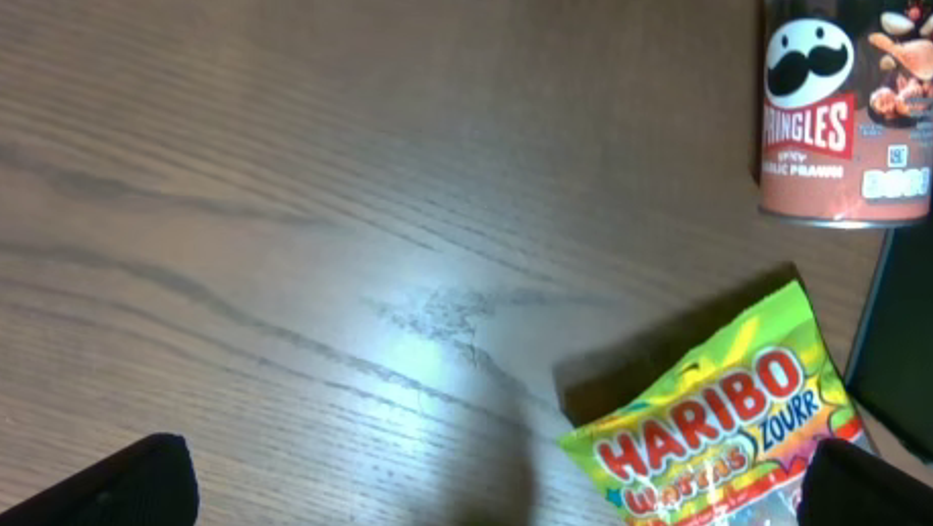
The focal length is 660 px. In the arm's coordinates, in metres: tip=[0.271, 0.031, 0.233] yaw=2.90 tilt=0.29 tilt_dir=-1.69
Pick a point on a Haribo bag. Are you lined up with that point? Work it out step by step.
Haribo bag: at (693, 459)
Going straight down, the gripper lands at: (507, 225)
Offset right in the picture ~ 0.093 m
Offset up in the picture ~ -0.111 m
Picture right, in the arm's axes = (cos(yaw), sin(yaw)) = (cos(2.90), sin(2.90)) = (-0.971, 0.239)
Picture up, in the arm's axes = (-sin(yaw), cos(yaw)) = (-0.239, -0.971)
Move = offset right * picture right + offset up * picture up = 0.093 * (-0.971, 0.239) + (-0.111) * (-0.239, -0.971) = (-0.064, 0.130) m
Target = tip + move = (0.271, 0.031) + (-0.064, 0.130) = (0.207, 0.161) m
Length of the move = sqrt((-0.064)**2 + 0.130**2) = 0.145 m
Lined up (within 0.02 m)? 0.145 >= 0.02, so no
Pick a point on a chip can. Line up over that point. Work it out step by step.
Chip can: at (860, 11)
Going straight down, the gripper lands at: (507, 225)
Offset right in the picture ~ 0.132 m
Offset up in the picture ~ 0.093 m
Picture right, in the arm's axes = (cos(yaw), sin(yaw)) = (cos(2.90), sin(2.90)) = (-0.971, 0.239)
Picture up, in the arm's axes = (-sin(yaw), cos(yaw)) = (-0.239, -0.971)
Move = offset right * picture right + offset up * picture up = 0.132 * (-0.971, 0.239) + 0.093 * (-0.239, -0.971) = (-0.150, -0.059) m
Target = tip + move = (0.271, 0.031) + (-0.150, -0.059) = (0.121, -0.028) m
Length of the move = sqrt((-0.150)**2 + (-0.059)**2) = 0.161 m
Already lined up (within 0.02 m)? 0.161 >= 0.02, so no
